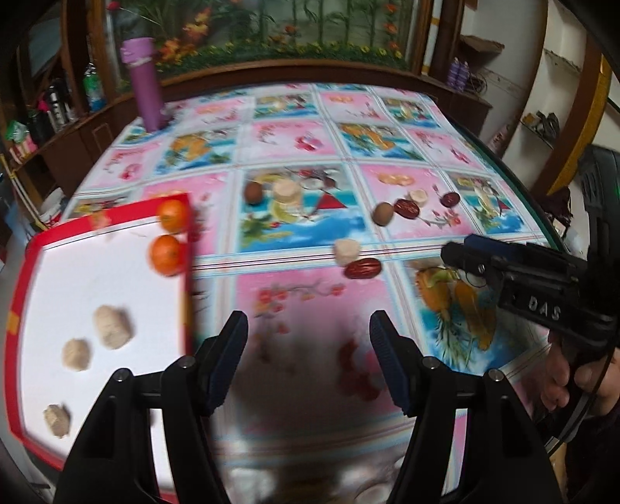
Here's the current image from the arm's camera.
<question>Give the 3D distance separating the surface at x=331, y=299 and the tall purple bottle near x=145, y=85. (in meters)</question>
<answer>0.496 m</answer>
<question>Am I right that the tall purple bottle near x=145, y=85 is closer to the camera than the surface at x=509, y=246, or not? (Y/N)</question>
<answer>N</answer>
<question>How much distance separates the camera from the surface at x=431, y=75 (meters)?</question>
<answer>1.071 m</answer>
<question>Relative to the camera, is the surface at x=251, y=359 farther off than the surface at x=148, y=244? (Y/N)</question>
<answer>N</answer>
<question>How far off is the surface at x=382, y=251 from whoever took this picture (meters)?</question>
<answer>0.208 m</answer>
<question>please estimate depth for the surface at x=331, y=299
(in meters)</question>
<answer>0.179 m</answer>
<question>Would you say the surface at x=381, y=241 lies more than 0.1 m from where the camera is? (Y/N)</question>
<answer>Y</answer>
